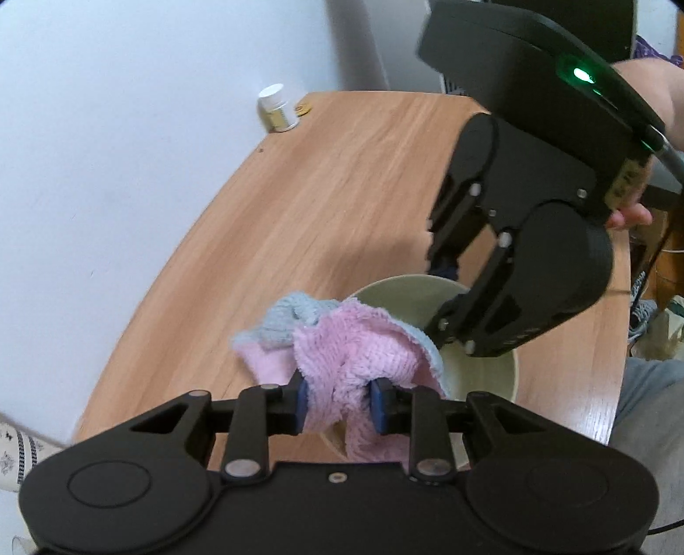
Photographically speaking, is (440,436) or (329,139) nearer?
(440,436)

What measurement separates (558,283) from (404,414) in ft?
0.23

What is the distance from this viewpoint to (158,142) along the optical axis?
329 millimetres

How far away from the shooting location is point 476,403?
0.285 ft

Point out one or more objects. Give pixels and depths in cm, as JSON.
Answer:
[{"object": "small jar", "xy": [277, 108], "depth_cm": 43.6}, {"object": "cloth", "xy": [353, 352], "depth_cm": 13.0}, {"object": "table", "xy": [339, 189], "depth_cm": 35.9}]

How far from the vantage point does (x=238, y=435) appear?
69 millimetres

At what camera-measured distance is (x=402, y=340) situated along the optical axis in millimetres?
132

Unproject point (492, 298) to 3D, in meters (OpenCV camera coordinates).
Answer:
(0.072, 0.010, 0.145)

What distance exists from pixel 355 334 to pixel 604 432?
0.21 metres

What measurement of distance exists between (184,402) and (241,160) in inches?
17.30

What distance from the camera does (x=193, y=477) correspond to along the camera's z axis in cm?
4.9

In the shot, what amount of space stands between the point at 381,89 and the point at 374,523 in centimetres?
83.7

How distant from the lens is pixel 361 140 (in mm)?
399

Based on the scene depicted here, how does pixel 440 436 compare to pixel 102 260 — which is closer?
pixel 440 436

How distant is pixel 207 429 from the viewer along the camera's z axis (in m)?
0.08

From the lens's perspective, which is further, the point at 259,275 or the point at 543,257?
the point at 259,275

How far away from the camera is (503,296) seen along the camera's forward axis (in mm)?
125

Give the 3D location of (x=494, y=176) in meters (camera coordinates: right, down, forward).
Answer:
(0.074, -0.050, 0.140)
